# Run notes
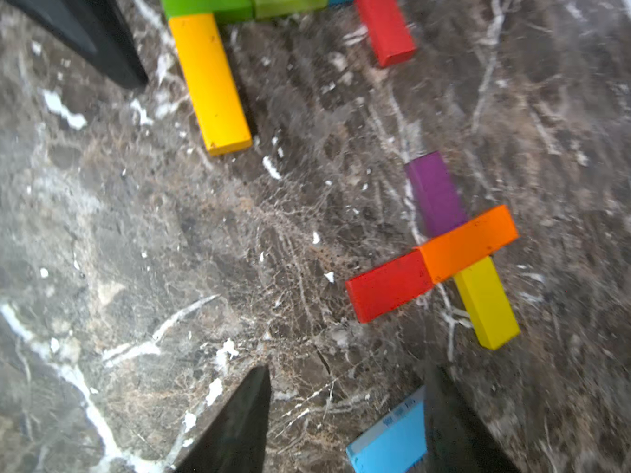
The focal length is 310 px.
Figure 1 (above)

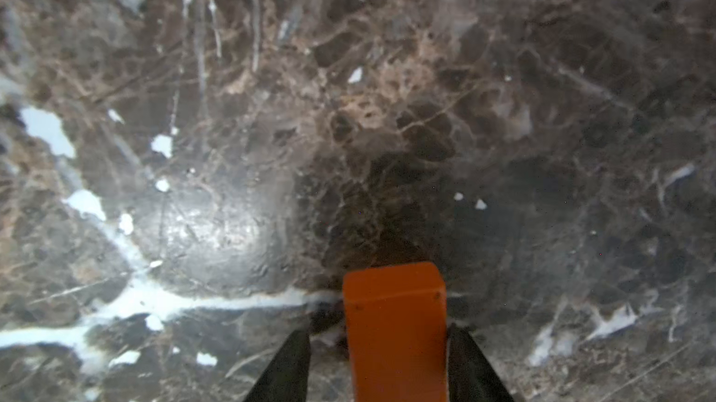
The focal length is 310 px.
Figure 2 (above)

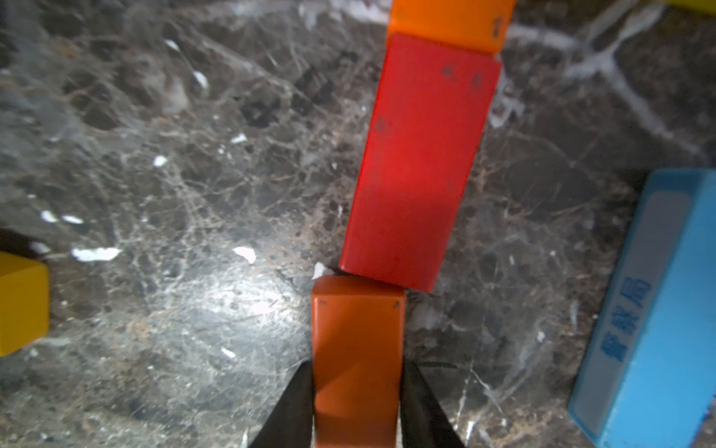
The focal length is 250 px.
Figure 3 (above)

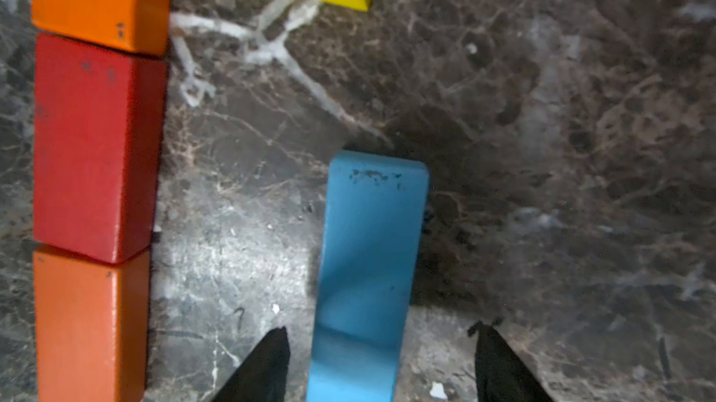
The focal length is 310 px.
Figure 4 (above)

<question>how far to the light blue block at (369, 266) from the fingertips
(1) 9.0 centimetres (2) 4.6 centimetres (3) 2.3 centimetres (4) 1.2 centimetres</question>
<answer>3</answer>
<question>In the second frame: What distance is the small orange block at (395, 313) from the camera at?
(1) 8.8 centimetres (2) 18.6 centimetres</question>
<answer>1</answer>
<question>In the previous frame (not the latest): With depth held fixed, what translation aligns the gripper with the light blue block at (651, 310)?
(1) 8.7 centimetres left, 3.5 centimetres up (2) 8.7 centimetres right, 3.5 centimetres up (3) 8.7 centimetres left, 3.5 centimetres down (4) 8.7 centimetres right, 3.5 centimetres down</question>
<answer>2</answer>
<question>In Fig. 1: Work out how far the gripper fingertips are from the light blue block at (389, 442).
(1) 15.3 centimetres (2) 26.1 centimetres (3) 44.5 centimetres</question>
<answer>1</answer>
